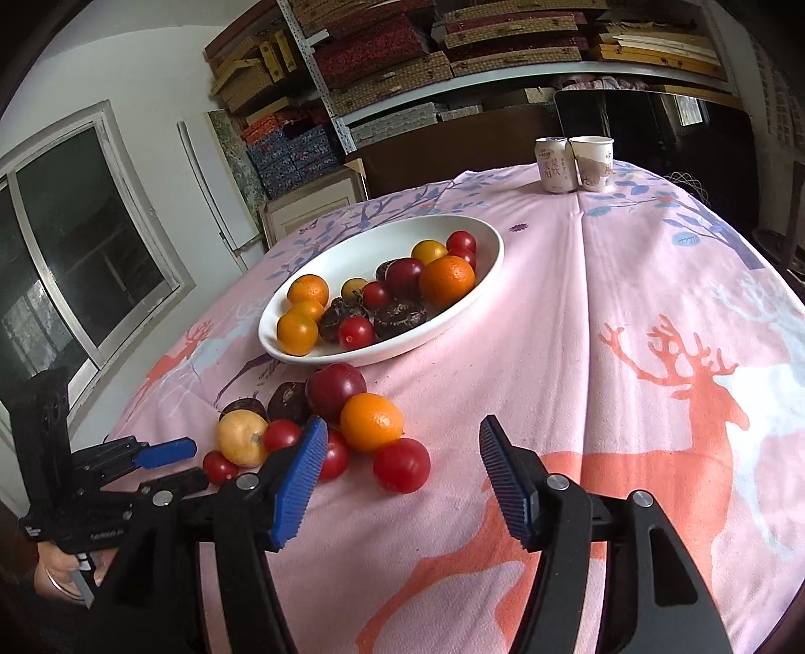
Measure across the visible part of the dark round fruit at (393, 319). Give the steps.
True size ≈ 4.0 cm
Opposite edges: (374, 328), (423, 306)
Apparent size = √((423 - 374)² + (328 - 306)²) = 54 px
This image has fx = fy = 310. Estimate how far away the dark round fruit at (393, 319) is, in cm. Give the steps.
Distance from the camera = focal length × true size / apparent size = 310 × 4.0 / 54 = 23.0 cm
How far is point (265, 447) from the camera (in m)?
0.184
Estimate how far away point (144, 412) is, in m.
0.310
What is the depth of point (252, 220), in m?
1.482
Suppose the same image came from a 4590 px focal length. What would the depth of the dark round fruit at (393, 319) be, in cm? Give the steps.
Distance from the camera = focal length × true size / apparent size = 4590 × 4.0 / 54 = 340.0 cm
